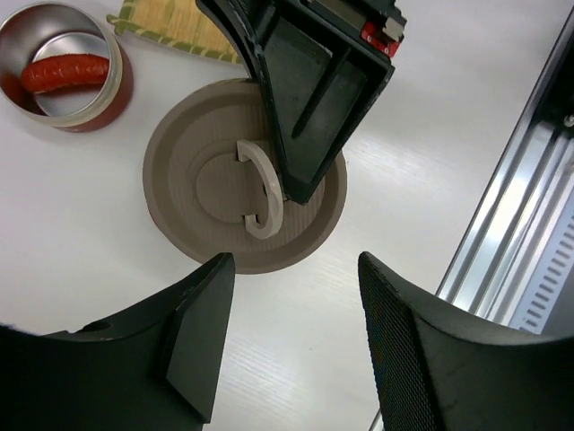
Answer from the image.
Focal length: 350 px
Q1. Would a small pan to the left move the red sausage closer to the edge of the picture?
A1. no

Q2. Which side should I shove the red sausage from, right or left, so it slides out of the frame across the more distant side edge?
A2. left

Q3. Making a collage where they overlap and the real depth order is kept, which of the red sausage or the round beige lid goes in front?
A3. the round beige lid

